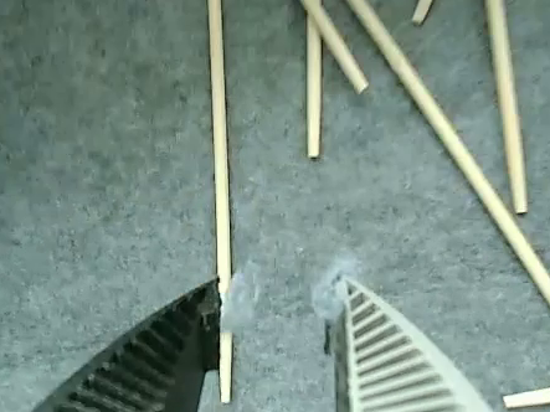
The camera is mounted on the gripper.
What's the camera depth reading for the spot at pixel (440, 250)?
22.7 centimetres
Can you tell how far the spot at pixel (176, 10) is from the camera?
24.8 centimetres
How much distance separates the camera from the spot at pixel (545, 319)?
22.0 centimetres
What's the depth to the spot at pixel (30, 207)?
25.3 centimetres
What distance is the spot at pixel (340, 93) from the camera at?
23.6 centimetres
What depth does the camera see the spot at pixel (464, 75) at?
22.9 centimetres
